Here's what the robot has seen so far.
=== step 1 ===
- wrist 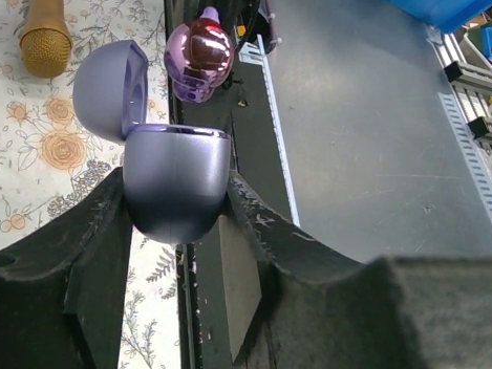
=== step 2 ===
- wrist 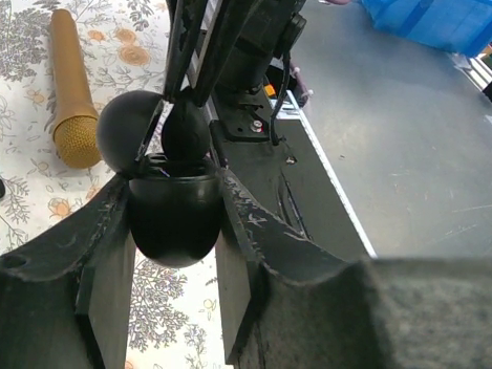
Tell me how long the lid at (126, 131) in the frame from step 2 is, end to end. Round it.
~2 centimeters
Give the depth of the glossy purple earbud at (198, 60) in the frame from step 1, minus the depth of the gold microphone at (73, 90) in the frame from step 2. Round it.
-32 centimeters
